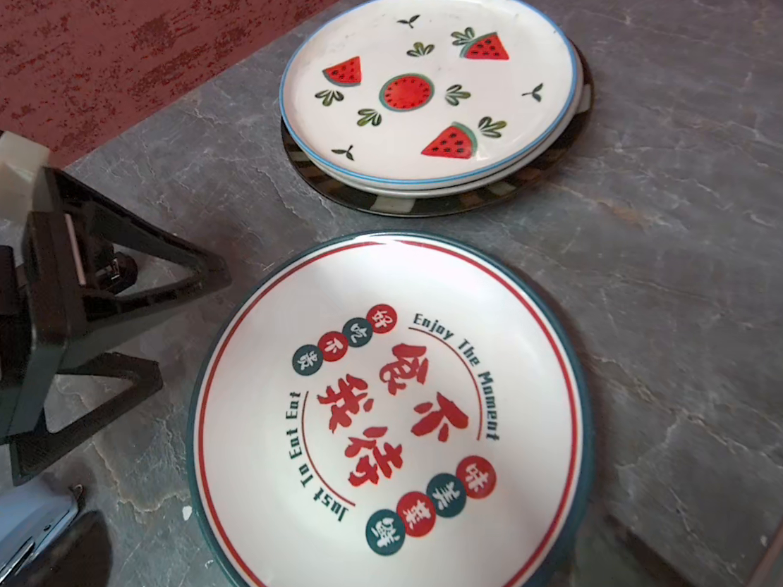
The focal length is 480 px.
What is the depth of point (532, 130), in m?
0.304
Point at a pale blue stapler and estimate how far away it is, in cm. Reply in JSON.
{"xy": [4, 540], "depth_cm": 22.8}
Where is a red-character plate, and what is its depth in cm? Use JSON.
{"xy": [387, 440], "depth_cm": 24.2}
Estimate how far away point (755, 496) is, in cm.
20.6
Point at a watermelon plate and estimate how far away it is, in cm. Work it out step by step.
Location: (427, 89)
Edges: (380, 93), (432, 93)
Size in the image = 432 - 380 = 52 px
Actual size: about 3.8 cm
Depth = focal length * actual size / size in the image = 480 * 3.8 / 52 = 35.1 cm
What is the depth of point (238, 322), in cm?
28.0
